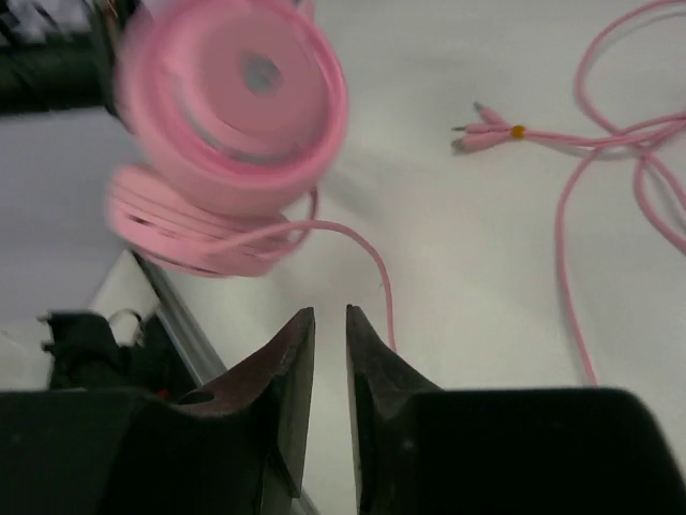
Bucketing x into two bins where bin 0 is the left half, which does the headphones near [232, 90] fall in, column 1 or column 0?
column 0

Pulling the headphones near [232, 90] to centre it in the picture: is the leading edge its right or left side?
right

In a Cartesian frame with y pointing up over the image, would subtracting the y of the headphones near [232, 90] from the y of the padded ear cup near [175, 235] give a positive or negative number?
negative

If the padded ear cup near [175, 235] switched sides relative to the gripper, would it end up on the camera's right?
yes

